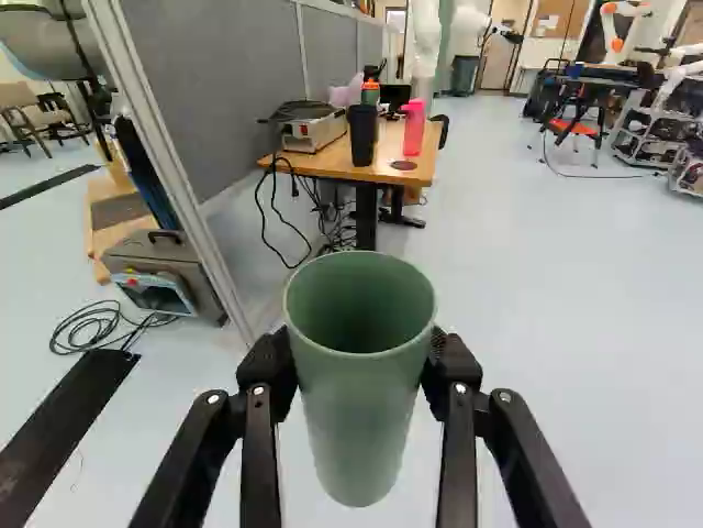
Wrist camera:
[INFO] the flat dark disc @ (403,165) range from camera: 0.894 m
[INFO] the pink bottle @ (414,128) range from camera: 0.923 m
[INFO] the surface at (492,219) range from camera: 2.052 m
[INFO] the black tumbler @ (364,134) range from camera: 0.814 m
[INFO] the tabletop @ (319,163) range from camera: 0.910 m
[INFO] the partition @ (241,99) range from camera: 0.848 m
